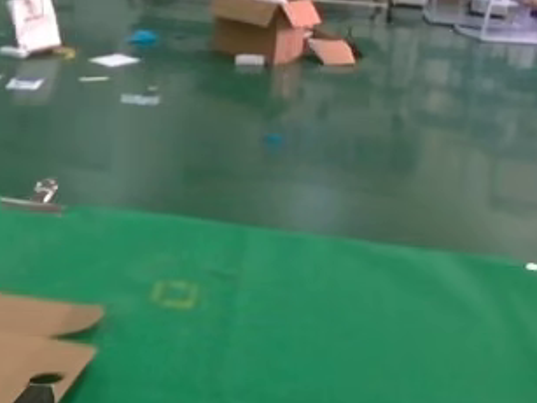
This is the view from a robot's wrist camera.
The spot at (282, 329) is 0.0 inches above the table.
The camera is 14.6 inches above the table.
